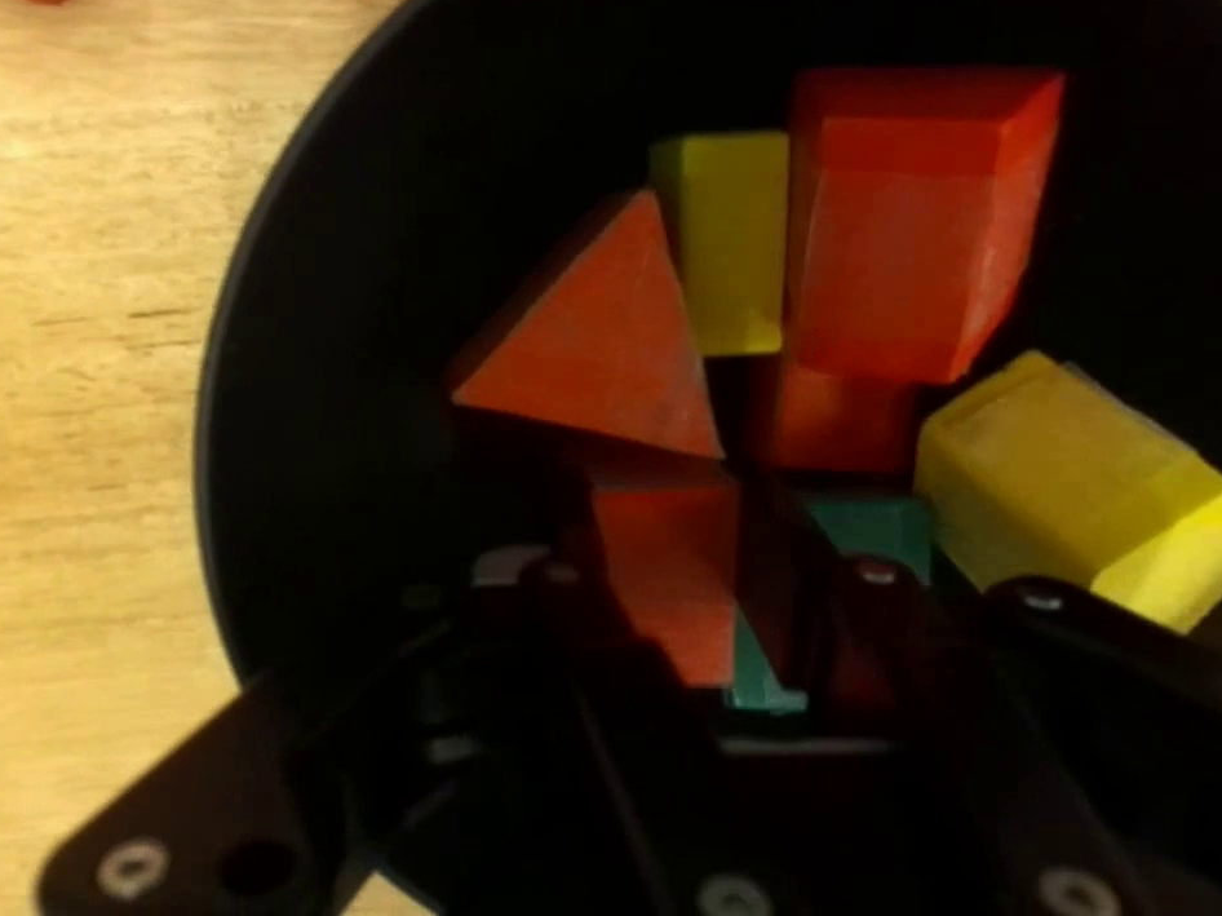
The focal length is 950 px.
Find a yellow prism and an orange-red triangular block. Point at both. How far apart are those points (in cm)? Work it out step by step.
Yellow prism: pixel (1070, 477), depth ~ 14.3 cm
Orange-red triangular block: pixel (598, 341), depth ~ 15.2 cm
Gap across the image ~ 7.4 cm
Depth gap = 15.2 - 14.3 = 0.9 cm
Distance = sqrt(gap across the image**2 + depth gap**2) = sqrt(7.4**2 + 0.9**2) = 7.5 cm
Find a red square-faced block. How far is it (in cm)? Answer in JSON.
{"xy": [676, 569], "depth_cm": 16.0}
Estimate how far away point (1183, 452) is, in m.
0.138
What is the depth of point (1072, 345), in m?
0.179
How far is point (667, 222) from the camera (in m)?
0.163
